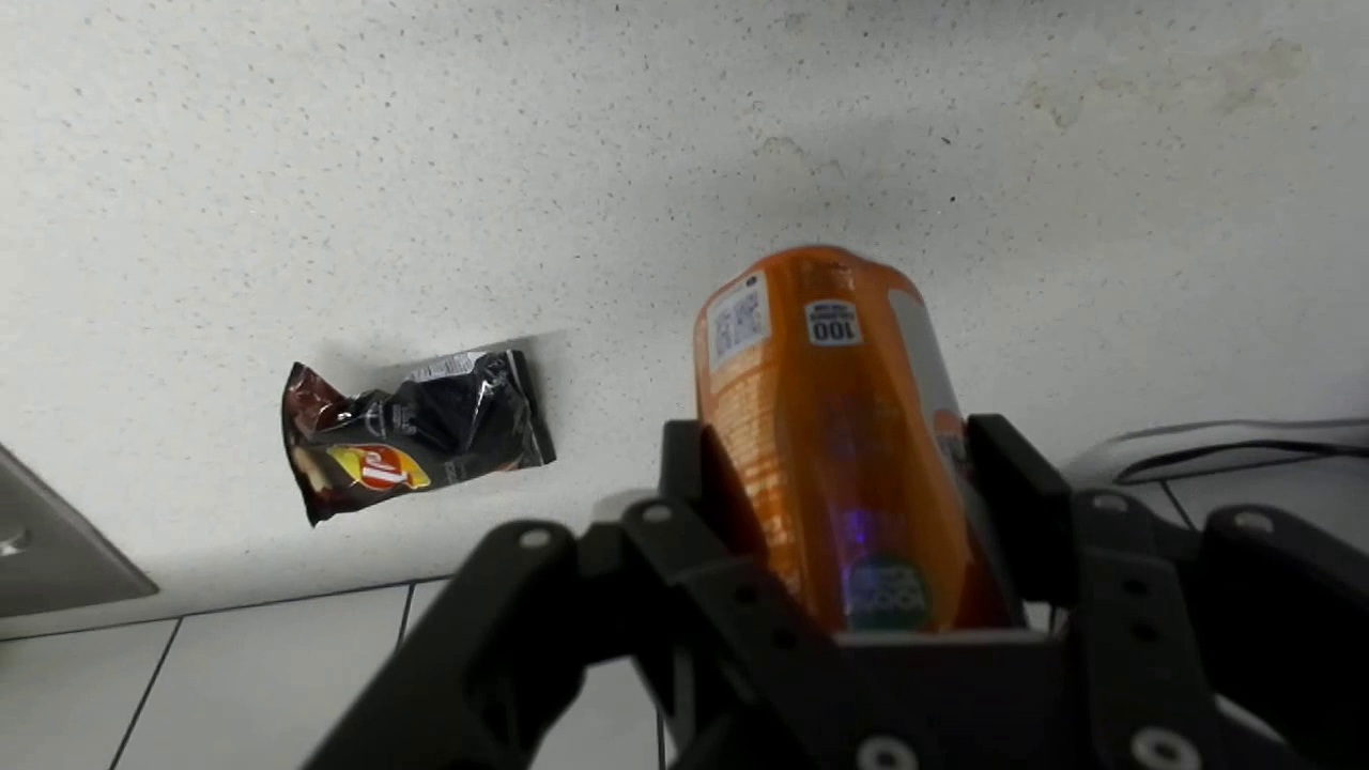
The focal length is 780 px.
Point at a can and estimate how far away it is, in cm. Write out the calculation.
Pixel: (829, 375)
Edge pixels: (724, 491), (962, 419)
Apparent span = sqrt((962 - 724)^2 + (491 - 419)^2) = 249 px
Actual span: about 4.7 cm
Distance = focal length * actual span / apparent span = 780 * 4.7 / 249 = 14.7 cm
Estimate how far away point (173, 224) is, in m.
0.413
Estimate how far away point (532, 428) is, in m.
0.494
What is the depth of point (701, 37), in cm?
35.6
